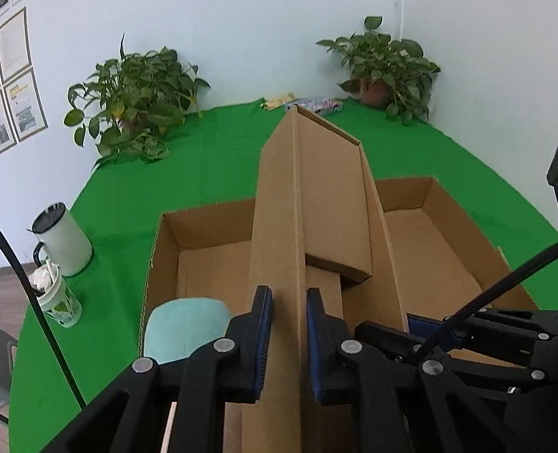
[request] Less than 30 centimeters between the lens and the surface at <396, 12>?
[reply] No
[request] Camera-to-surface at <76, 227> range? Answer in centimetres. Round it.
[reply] 36
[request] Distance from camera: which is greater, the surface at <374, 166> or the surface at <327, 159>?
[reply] surface at <374, 166>
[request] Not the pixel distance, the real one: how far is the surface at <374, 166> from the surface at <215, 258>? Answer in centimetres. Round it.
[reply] 43
